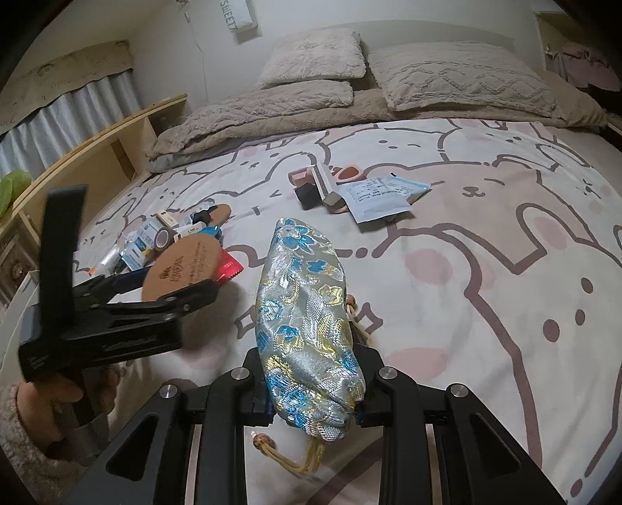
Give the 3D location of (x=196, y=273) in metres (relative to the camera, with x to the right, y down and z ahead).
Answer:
(-0.096, 0.005, 0.184)

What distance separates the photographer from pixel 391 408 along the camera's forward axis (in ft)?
0.21

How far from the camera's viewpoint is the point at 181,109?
970 mm

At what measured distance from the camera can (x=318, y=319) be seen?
0.285 ft

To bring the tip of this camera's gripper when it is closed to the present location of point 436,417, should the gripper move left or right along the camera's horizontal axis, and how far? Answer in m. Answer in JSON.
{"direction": "right", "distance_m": 0.040}

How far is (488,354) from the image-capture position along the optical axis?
124mm

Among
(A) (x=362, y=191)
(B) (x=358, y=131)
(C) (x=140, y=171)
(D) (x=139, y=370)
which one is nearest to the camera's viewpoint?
(D) (x=139, y=370)

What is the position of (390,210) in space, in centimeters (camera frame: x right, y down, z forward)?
(8.4, -6.3, 24.9)

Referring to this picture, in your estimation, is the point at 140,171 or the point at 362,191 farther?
the point at 140,171

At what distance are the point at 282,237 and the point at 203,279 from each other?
9.3cm

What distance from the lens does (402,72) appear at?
0.53 metres

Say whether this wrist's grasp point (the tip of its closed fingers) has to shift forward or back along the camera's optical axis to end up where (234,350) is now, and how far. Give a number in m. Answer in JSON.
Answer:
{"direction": "forward", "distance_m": 0.054}

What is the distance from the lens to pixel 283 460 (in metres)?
0.10

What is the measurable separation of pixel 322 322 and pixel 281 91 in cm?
83.8

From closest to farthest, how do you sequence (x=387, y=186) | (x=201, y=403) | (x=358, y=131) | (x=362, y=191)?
1. (x=201, y=403)
2. (x=362, y=191)
3. (x=387, y=186)
4. (x=358, y=131)

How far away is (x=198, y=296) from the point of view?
0.15 meters

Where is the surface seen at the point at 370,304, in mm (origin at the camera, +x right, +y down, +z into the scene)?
(45, 29, 185)

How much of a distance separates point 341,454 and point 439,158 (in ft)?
1.40

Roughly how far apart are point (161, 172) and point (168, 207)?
1.456 ft

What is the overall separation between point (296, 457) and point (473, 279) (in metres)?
0.19

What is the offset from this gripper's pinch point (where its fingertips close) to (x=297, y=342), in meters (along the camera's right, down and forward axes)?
(-0.006, -0.011, -0.050)

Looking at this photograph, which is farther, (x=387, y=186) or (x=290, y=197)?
(x=290, y=197)

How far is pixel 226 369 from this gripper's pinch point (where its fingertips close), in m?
0.09

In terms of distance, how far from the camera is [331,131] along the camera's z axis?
1.839ft

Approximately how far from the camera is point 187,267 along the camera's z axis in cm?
19.2

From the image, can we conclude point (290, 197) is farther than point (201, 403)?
Yes

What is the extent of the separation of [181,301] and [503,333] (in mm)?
226
